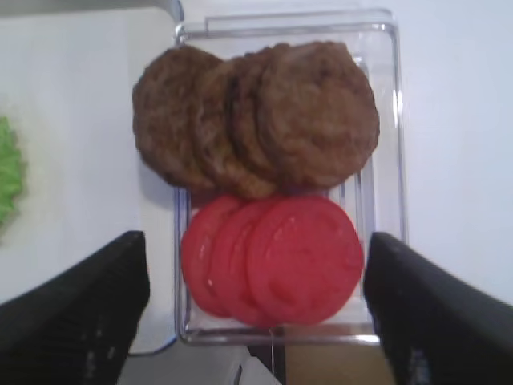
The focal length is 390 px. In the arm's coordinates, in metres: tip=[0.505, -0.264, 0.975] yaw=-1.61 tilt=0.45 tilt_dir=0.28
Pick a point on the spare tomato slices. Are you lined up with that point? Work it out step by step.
Spare tomato slices: at (276, 257)
Spot straight below the gripper: (283, 231)
Offset right in the image ≈ -0.003 m
Offset up in the image ≈ -0.014 m
Image right, in the arm's axes = (cos(yaw), sin(yaw)) = (cos(-1.61), sin(-1.61)) = (-0.039, -0.999)
Image up, in the arm's axes = (-sin(yaw), cos(yaw)) = (0.999, -0.039)
Move = offset right × image right + offset up × image up = -0.003 × (-0.039, -0.999) + (-0.014) × (0.999, -0.039) = (-0.014, 0.004) m
New position = tip + move = (0.505, -0.264) + (-0.014, 0.004) = (0.491, -0.260) m
Length of the move = √((-0.014)² + 0.004²) = 0.015 m
Lined up (within 0.02 m)? 0.015 < 0.02, so yes
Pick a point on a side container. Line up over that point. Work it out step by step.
Side container: at (385, 121)
Spot straight below the gripper: (283, 231)
Offset right in the image ≈ 0.066 m
Offset up in the image ≈ 0.073 m
Image right, in the arm's axes = (cos(yaw), sin(yaw)) = (cos(-1.61), sin(-1.61)) = (-0.039, -0.999)
Image up, in the arm's axes = (-sin(yaw), cos(yaw)) = (0.999, -0.039)
Move = offset right × image right + offset up × image up = 0.066 × (-0.039, -0.999) + 0.073 × (0.999, -0.039) = (0.070, -0.069) m
New position = tip + move = (0.505, -0.264) + (0.070, -0.069) = (0.575, -0.333) m
Length of the move = √(0.070² + (-0.069)²) = 0.098 m
Lined up already (within 0.02 m)? 0.098 ≥ 0.02, so no
